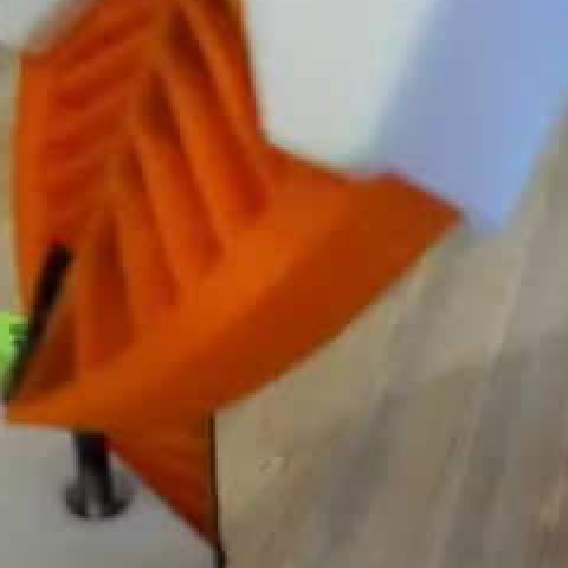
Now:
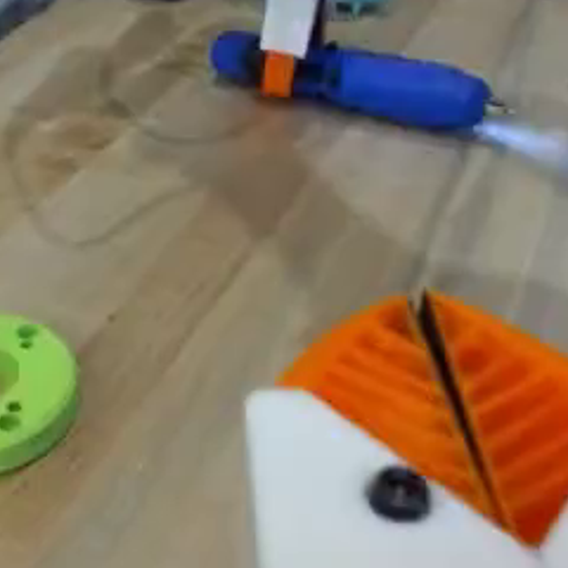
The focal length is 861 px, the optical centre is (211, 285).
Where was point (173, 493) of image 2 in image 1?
hidden
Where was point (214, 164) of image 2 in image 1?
hidden
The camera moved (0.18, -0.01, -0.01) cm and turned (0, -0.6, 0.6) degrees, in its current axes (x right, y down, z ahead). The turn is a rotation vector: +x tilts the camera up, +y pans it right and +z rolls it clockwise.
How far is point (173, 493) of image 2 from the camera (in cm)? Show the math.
Same point in image 1: hidden, so can't triangulate
Depth by eye ≈ 35.4 cm
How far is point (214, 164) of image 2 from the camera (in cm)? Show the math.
Same point in image 1: hidden, so can't triangulate
Depth by eye ≈ 57.0 cm
